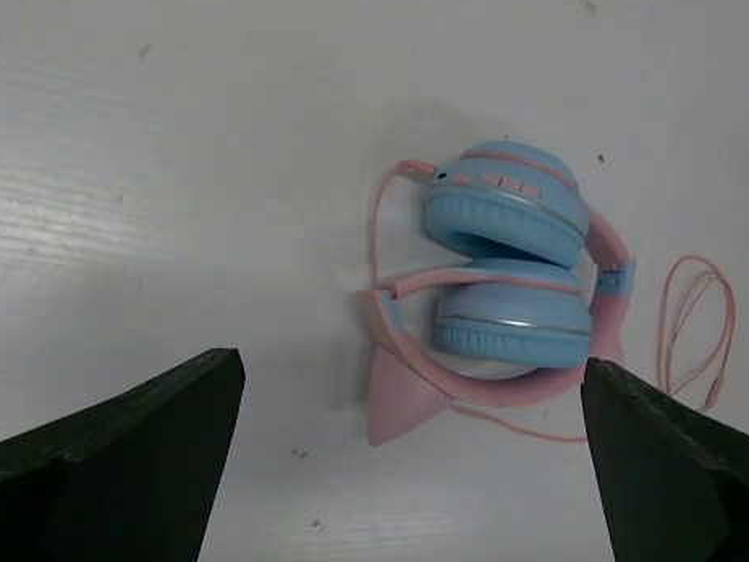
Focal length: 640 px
Input: Which half of the frame is the better place to drop a tool that must not touch the light blue ear cup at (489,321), left or right?
A. left B. right
Output: A
Input: Should a rope on the headphones be pulled rightwards to centre it in the frame?
A. no B. yes
Output: A
Input: If the camera turned away from the headphones by mistake, from which edge of the view would the headphones leave, left or right?
A. right B. left
Output: A
Input: Is the left half of the image free of the light blue ear cup?
A. no B. yes
Output: B
Input: With scissors working down from the picture's top, which of the light blue ear cup or the headphones do they reach first?
A. the headphones B. the light blue ear cup
Output: A
